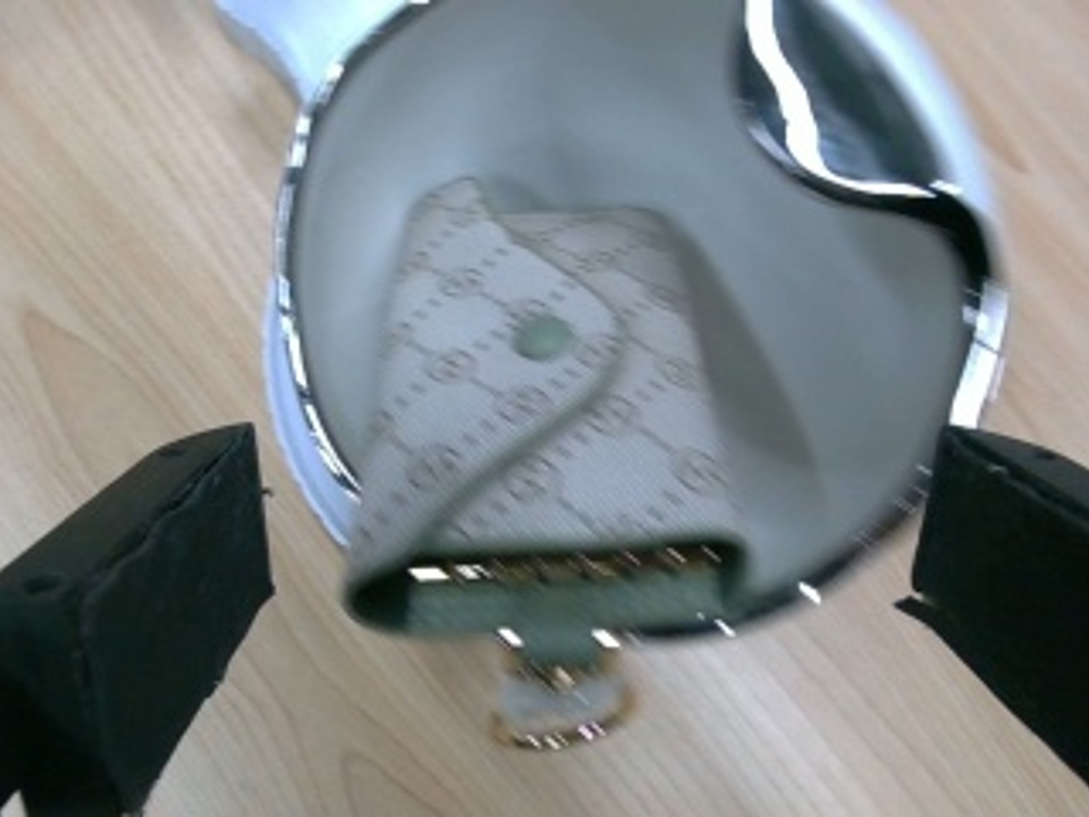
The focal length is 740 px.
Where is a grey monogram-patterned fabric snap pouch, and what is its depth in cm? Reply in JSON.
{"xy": [549, 519], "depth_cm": 11.6}
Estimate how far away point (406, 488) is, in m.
0.12
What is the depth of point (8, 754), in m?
0.06
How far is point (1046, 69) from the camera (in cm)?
25.3
